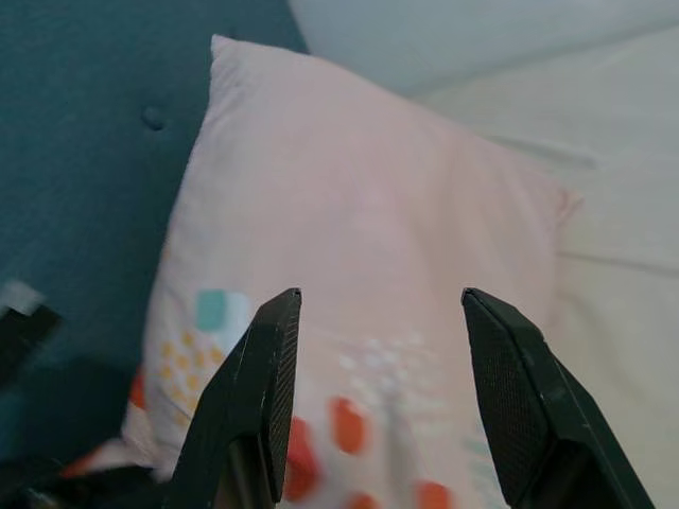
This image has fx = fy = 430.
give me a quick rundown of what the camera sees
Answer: A pale pink pillow with orange, yellow and teal printed shapes lies in front of two black gripper jaws. There's a teal padded surface on the left and a pale, whitish surface on the right. The image is a bit blurry and dim.
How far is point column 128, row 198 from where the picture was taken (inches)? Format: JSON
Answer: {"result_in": 13.8}
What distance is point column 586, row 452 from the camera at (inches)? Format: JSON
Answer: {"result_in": 2.6}
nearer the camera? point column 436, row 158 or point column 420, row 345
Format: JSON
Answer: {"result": "point column 420, row 345"}
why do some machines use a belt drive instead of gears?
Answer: Belts run quietly, absorb shock and can link shafts that are far apart without needing lubrication.
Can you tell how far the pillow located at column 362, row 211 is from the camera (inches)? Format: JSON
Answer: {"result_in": 11.4}
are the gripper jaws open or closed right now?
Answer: Open, with a gap between them
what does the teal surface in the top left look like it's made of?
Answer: It looks like upholstery fabric with a button-like dimple in it.
